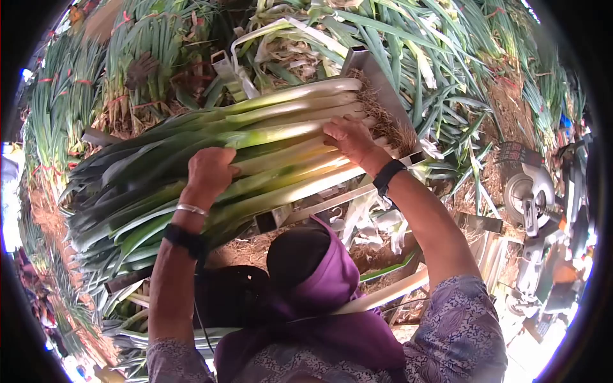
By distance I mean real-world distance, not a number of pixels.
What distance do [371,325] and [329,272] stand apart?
10.0 centimetres

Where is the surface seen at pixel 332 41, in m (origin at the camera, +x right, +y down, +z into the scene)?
(0.105, -0.509, 0.547)

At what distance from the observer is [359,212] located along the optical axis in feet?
2.104

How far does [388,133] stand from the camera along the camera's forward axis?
402 millimetres

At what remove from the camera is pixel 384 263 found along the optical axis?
68.6 centimetres

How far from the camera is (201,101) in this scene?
668mm

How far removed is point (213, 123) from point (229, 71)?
0.424 feet

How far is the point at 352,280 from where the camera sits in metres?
0.277

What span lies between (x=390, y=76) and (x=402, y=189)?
0.515 metres

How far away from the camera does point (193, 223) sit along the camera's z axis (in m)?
0.240

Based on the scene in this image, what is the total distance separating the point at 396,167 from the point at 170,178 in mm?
418

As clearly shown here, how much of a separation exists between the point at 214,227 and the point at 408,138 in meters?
0.415

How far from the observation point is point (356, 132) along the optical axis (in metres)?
0.348

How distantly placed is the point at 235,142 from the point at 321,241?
9.77 inches

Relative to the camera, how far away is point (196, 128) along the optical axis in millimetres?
376

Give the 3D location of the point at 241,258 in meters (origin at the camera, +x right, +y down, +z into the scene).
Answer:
(-0.229, 0.269, 0.676)

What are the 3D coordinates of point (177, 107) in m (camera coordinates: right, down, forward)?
(-0.492, -0.310, 0.611)

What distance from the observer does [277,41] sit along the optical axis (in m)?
0.622
